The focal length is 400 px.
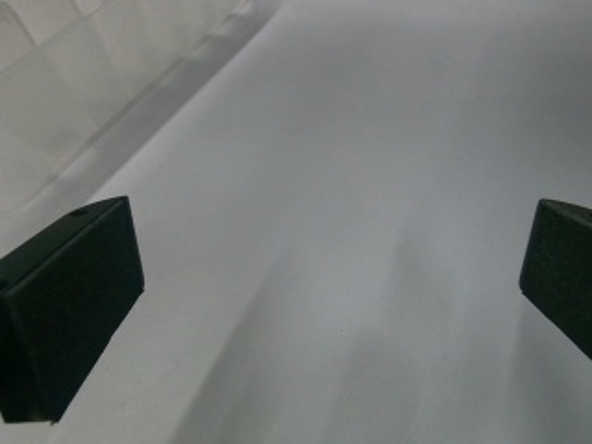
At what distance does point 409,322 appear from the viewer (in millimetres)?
131

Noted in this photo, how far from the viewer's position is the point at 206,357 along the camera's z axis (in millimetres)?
130

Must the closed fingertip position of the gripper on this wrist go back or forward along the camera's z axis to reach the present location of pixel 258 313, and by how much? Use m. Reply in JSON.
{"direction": "forward", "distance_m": 0.026}

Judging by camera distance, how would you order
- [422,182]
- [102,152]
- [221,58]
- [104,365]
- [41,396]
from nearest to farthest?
1. [41,396]
2. [104,365]
3. [422,182]
4. [102,152]
5. [221,58]

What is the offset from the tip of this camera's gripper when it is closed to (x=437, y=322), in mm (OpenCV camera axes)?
(34, 31, 19)

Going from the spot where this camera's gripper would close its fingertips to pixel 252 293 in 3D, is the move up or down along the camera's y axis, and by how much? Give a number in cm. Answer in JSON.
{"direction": "down", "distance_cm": 2.3}

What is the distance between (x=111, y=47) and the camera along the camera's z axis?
0.17 metres

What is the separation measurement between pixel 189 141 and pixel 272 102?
0.05 m

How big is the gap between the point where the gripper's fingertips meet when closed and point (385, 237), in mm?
46

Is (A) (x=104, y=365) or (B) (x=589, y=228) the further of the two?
(A) (x=104, y=365)

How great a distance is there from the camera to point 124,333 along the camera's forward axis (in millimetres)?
136

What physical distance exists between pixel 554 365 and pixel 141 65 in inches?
8.30

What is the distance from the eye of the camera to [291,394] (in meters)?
0.12

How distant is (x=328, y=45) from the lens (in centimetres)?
23.0

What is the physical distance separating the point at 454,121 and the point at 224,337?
14.0cm

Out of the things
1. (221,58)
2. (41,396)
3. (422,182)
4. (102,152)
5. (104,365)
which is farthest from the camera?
(221,58)

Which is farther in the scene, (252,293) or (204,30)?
(204,30)

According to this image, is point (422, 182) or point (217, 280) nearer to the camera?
point (217, 280)

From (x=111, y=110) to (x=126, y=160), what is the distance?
0.092 ft

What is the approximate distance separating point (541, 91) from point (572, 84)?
1.8 cm

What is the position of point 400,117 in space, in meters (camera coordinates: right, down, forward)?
(0.050, -0.050, 0.190)

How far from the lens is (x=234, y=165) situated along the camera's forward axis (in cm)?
17.9

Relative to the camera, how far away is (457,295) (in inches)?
5.34

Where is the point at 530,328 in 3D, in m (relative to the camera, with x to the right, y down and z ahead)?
(0.075, 0.034, 0.127)

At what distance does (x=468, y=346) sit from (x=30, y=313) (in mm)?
117

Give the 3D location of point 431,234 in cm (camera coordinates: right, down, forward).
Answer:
(5.1, 0.5, 15.1)

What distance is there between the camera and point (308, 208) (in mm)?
163
